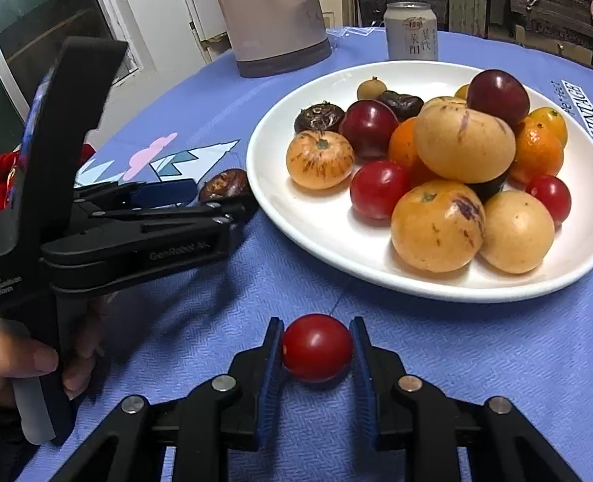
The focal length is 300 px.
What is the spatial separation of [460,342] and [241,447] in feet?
0.34

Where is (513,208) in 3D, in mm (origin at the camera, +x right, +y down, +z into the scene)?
(98, -16, 110)

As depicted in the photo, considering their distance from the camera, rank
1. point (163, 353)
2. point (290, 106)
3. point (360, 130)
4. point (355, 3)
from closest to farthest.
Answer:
1. point (163, 353)
2. point (360, 130)
3. point (290, 106)
4. point (355, 3)

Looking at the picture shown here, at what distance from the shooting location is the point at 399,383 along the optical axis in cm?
7.4

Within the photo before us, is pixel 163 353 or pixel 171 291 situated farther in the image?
pixel 171 291

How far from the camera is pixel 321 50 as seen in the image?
39.4 centimetres

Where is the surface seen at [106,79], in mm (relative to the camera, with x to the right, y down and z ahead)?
(-75, -64, 88)

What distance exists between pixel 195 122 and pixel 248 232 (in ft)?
0.75

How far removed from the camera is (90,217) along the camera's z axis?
11.0 cm

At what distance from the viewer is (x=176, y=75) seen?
1.22 metres

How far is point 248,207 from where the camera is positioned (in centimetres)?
19.3

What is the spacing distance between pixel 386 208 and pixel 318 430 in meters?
0.11

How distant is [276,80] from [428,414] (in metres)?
0.41

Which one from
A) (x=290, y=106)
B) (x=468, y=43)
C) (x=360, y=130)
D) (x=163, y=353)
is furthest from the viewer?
(x=468, y=43)

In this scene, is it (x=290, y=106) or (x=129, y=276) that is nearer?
(x=129, y=276)

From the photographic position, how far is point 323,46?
0.40 metres

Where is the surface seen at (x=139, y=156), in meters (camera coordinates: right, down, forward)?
(-0.197, -0.107, 0.330)

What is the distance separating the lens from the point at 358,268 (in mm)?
113

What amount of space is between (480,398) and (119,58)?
206mm

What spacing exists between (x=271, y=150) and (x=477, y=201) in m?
0.14

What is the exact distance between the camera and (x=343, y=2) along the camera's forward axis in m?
0.97

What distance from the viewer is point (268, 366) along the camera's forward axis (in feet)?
0.29
